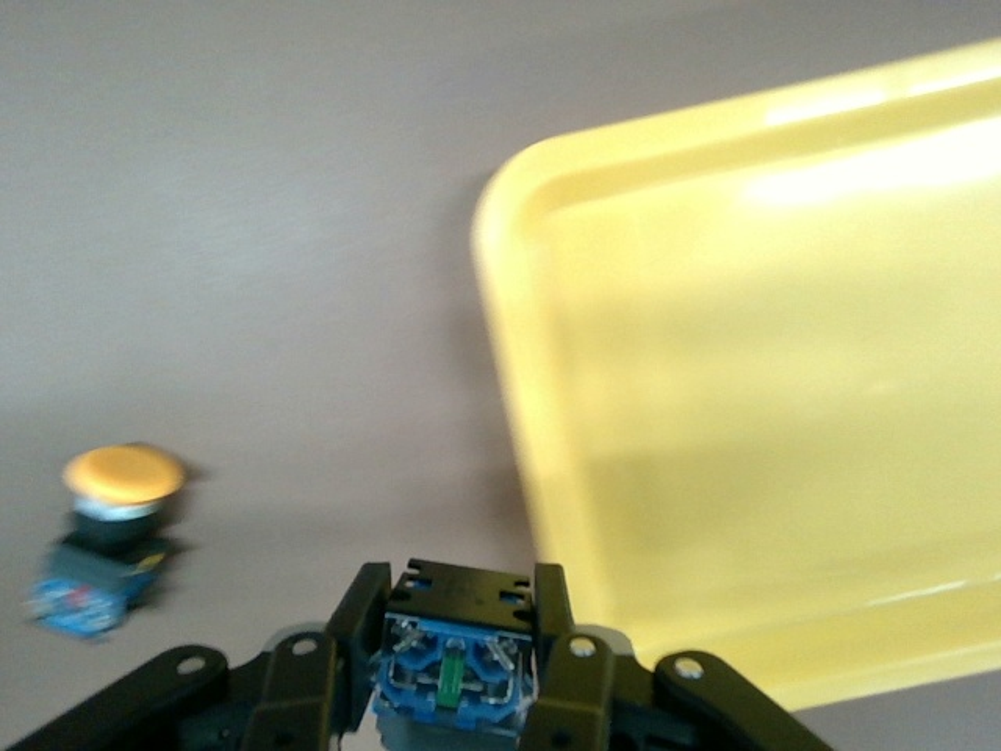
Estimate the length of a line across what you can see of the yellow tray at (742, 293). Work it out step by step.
Real size: about 26.4 cm
Edges: (728, 101), (847, 697)
Size in the image = sqrt((847 - 728)^2 + (697 - 101)^2) = 608 px
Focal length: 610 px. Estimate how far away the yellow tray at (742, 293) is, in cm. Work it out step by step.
Depth = focal length * real size / size in the image = 610 * 26.4 / 608 = 26.5 cm
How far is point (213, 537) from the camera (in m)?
0.28
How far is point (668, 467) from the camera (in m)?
0.28
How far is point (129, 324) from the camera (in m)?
0.27
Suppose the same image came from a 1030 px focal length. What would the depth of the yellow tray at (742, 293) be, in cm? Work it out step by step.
Depth = focal length * real size / size in the image = 1030 * 26.4 / 608 = 44.7 cm
